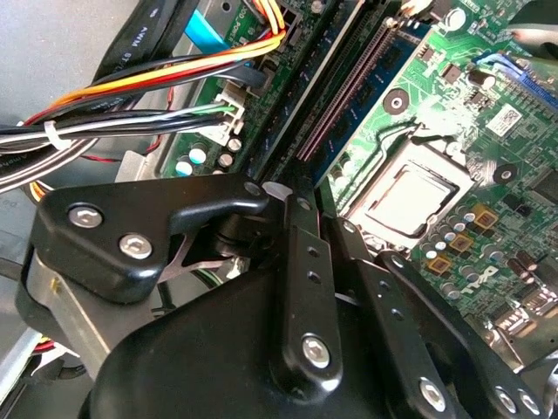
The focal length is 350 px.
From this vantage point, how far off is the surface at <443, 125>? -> Approx. 0.164 m.
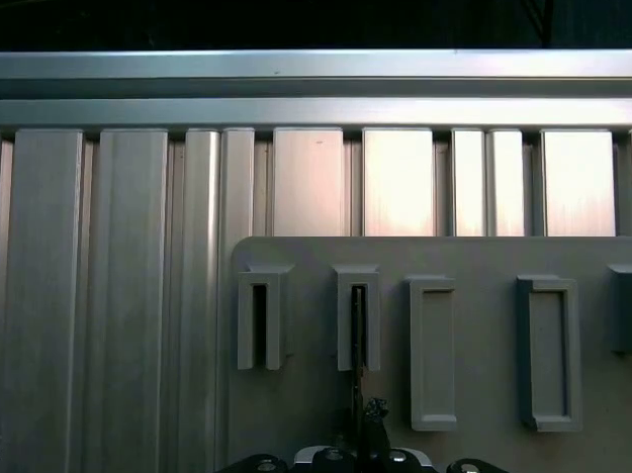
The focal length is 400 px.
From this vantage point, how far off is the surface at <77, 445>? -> Approx. 0.170 m.
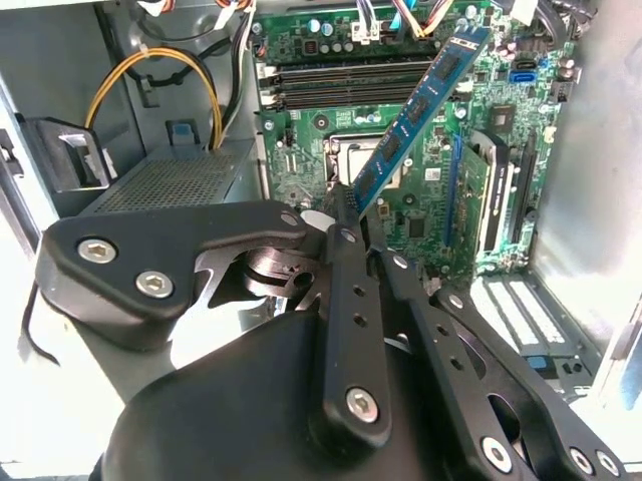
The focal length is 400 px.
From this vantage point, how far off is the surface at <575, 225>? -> Approx. 0.318 m.
